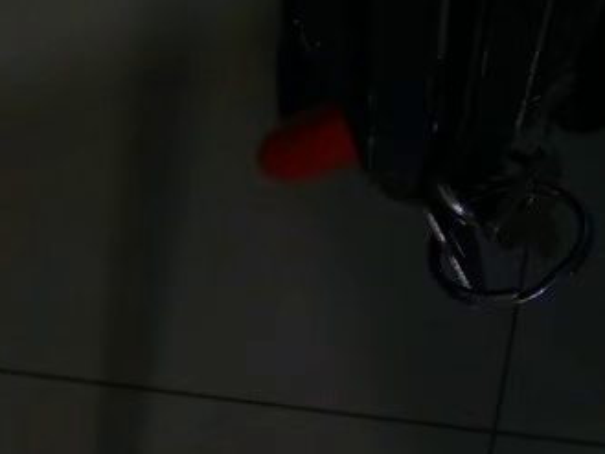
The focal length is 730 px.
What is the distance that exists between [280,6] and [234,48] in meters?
0.06

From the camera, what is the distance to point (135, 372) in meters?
0.68

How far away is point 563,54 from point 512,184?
0.059 ft

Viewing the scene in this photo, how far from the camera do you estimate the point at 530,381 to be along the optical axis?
2.245ft

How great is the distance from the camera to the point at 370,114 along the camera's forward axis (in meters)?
0.08

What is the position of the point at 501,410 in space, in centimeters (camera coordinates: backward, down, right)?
(-68.6, 17.9, 19.4)

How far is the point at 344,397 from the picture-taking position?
683mm

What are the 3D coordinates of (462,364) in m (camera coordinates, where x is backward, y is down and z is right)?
(-0.682, 0.133, 0.154)

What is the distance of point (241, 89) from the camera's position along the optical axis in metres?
0.66

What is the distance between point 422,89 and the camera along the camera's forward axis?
2.98 inches

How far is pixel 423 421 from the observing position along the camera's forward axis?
2.249 ft

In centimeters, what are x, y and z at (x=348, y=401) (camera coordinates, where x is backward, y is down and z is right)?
(-68.4, 16.7, 4.4)

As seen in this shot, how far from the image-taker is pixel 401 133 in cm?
8.0

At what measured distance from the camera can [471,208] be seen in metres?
0.09
